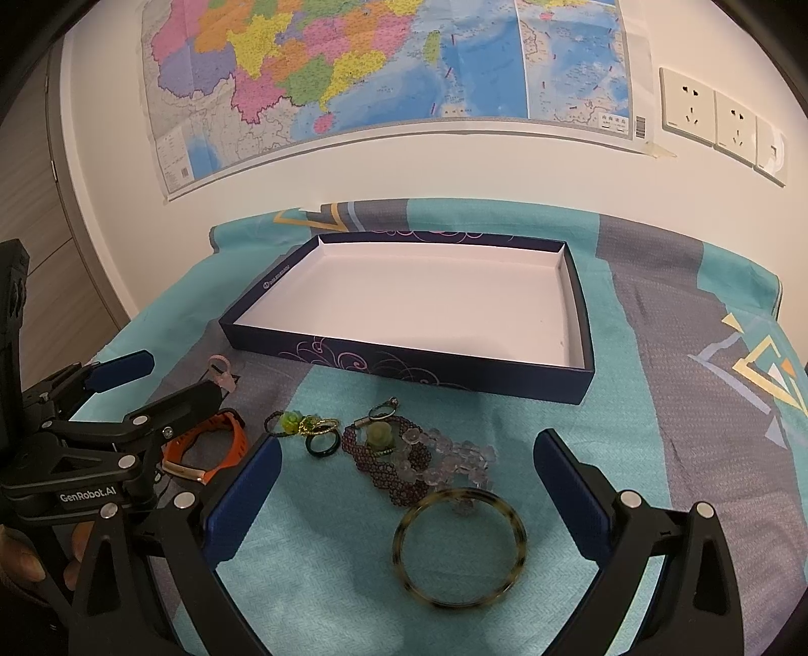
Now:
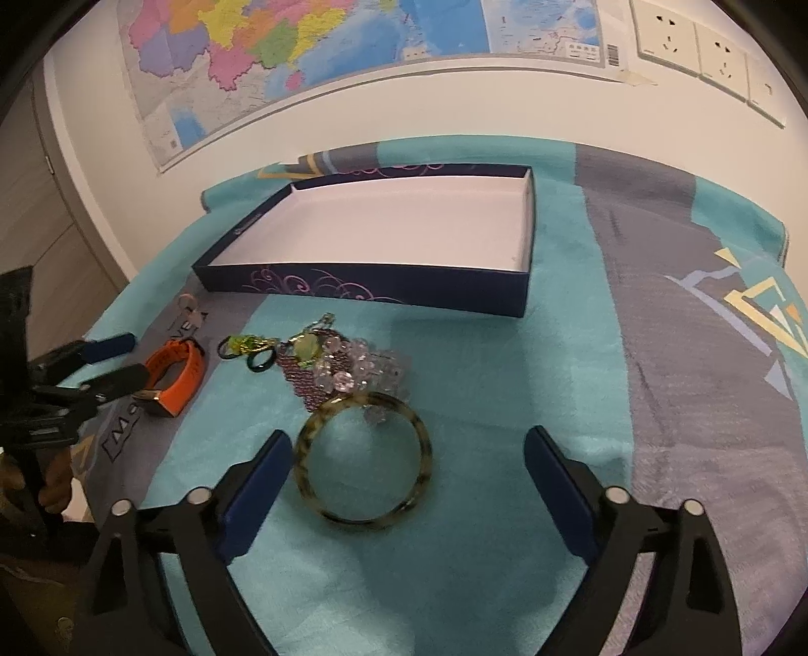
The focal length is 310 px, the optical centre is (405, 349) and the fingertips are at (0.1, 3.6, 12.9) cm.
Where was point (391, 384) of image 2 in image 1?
[482, 479]
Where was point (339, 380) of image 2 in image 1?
[432, 476]
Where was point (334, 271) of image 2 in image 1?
[401, 355]
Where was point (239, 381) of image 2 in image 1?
[299, 465]
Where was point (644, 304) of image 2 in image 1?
[671, 384]
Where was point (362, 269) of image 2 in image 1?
[432, 356]
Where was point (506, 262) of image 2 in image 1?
[556, 347]
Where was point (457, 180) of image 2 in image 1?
[495, 251]
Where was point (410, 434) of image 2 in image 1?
[499, 522]
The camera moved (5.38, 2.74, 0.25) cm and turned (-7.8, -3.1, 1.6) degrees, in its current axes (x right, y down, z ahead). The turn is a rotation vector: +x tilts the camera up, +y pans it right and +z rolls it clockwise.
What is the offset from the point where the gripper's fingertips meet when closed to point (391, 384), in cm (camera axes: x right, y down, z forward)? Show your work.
In image 1: (482, 479)
Lens distortion: small
Without the rotation = (482, 479) rotated by (7.8, 3.1, -1.6) degrees = (499, 431)
Shift in x = 499 - 391 = 108 px
Pixels from centre = 499 - 405 = 94 px
Depth = (focal length · move right - pixels from centre · move ahead) / shift = (310 · 5.38 - 94 · 0.25) / 108 = (1667.8 - 23.5) / 108 = 1644.3 / 108 = 15.2 cm
Right of the camera = (x - centre x) · depth / focal length = (391 - 405) · 15.2 / 310 = -0.7 cm
Down from the camera = (y - centre y) · depth / focal length = (384 - 349) · 15.2 / 310 = 1.7 cm
From the fingertips = (right, down, depth) - fingertips = (-0.7, 1.7, 15.2) - (0.1, 3.6, 12.9) = (-0.8, -1.9, 2.3) cm
Would closing now pinch that exact spot? no
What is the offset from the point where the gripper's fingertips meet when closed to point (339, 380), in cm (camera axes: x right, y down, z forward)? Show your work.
In image 1: (432, 476)
Lens distortion: small
Without the rotation = (432, 476) rotated by (7.8, 3.1, -1.6) degrees = (450, 429)
Shift in x = 450 - 339 = 111 px
Pixels from centre = 450 - 405 = 45 px
Depth = (focal length · move right - pixels from centre · move ahead) / shift = (310 · 5.38 - 45 · 0.25) / 111 = (1667.8 - 11.25) / 111 = 1656.55 / 111 = 14.9 cm
Right of the camera = (x - centre x) · depth / focal length = (339 - 405) · 14.9 / 310 = -3.2 cm
Down from the camera = (y - centre y) · depth / focal length = (380 - 349) · 14.9 / 310 = 1.5 cm
From the fingertips = (right, down, depth) - fingertips = (-3.2, 1.5, 14.9) - (0.1, 3.6, 12.9) = (-3.3, -2.1, 2.0) cm
Would closing now pinch that exact spot? no
